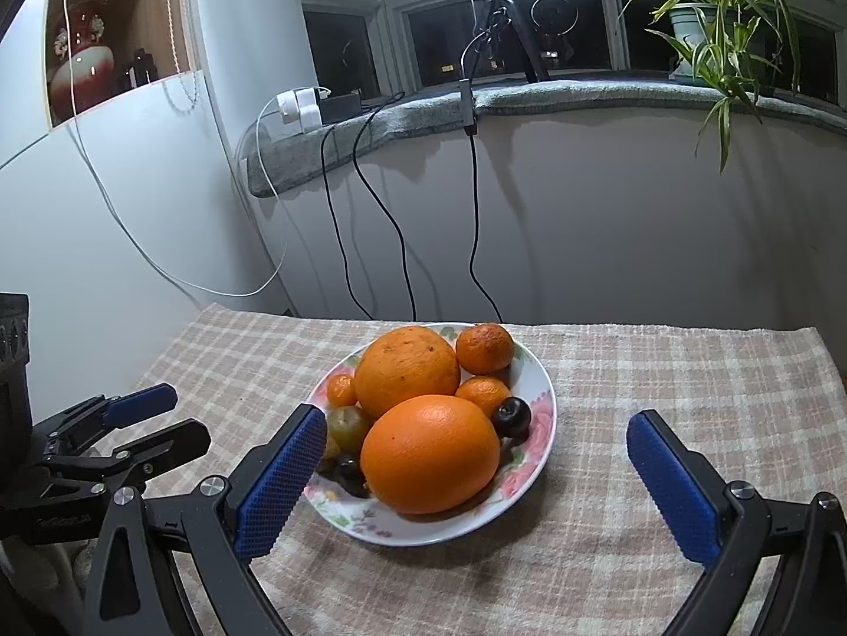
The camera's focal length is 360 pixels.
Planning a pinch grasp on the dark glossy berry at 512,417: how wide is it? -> 2.3 centimetres
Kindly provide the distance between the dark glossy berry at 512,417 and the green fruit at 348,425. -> 10.6 centimetres
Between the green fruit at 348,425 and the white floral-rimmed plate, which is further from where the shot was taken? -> the green fruit
